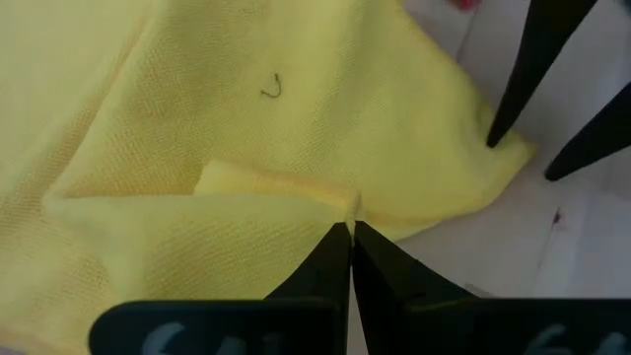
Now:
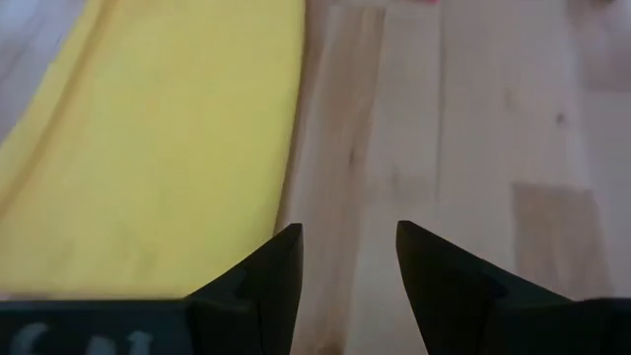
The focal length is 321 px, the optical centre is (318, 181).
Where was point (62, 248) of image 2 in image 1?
out of view
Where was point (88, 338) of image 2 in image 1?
on the gripper
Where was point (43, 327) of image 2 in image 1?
on the gripper
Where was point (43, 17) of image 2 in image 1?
out of view
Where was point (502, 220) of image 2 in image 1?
hidden
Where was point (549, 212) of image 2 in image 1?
hidden
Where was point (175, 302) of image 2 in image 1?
on the gripper
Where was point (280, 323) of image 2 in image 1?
on the gripper
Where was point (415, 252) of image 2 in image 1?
on the gripper
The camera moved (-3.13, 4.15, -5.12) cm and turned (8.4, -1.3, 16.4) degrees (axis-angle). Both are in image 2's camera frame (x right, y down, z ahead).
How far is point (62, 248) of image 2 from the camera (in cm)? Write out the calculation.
Match in image 1: out of view, so can't triangulate
Estimated depth ≈ 20.0 cm
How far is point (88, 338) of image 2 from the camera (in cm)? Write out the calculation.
Match in image 1: it moves with the camera, so can't triangulate
Estimated depth ≈ 3.6 cm
